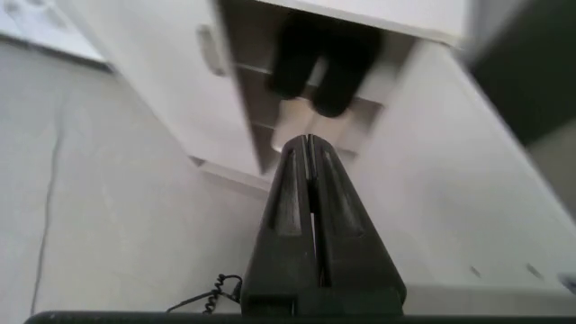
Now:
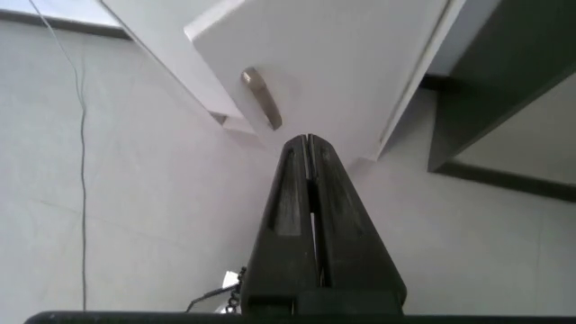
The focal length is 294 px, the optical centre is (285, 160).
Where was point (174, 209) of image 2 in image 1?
[141, 247]
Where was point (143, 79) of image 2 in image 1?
[126, 117]
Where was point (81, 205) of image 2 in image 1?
[41, 237]
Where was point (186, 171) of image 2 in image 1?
[159, 210]
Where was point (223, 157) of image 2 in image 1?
[197, 199]
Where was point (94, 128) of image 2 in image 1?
[68, 159]
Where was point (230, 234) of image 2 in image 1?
[197, 276]
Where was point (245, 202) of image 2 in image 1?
[214, 244]
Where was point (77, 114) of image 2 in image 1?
[52, 144]
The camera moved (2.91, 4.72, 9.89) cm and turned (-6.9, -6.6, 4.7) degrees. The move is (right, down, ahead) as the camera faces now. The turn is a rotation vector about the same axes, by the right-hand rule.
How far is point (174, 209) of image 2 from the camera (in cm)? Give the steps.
Match in image 1: (141, 247)
Lens distortion: small
With the camera's turn undone = (141, 247) rotated by (6.9, 6.6, -4.7) degrees = (190, 216)
Parallax in x = 190 - 174 = 16 px
Pixels from centre = 190 - 285 = -95 px
Depth = (focal length * move right - pixels from centre * move ahead) / parallax = (294 * 2.91 - (-95) * 9.89) / 16 = (855.54 - (-939.55)) / 16 = 1795.09 / 16 = 112.2 cm
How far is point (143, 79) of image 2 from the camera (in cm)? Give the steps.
Match in image 1: (126, 117)
Lens distortion: small
With the camera's turn undone = (126, 117) rotated by (6.9, 6.6, -4.7) degrees = (160, 95)
Parallax in x = 160 - 143 = 17 px
Pixels from centre = 160 - 285 = -125 px
Depth = (focal length * move right - pixels from centre * move ahead) / parallax = (294 * 2.91 - (-125) * 9.89) / 17 = (855.54 - (-1236.25)) / 17 = 2091.79 / 17 = 123.0 cm
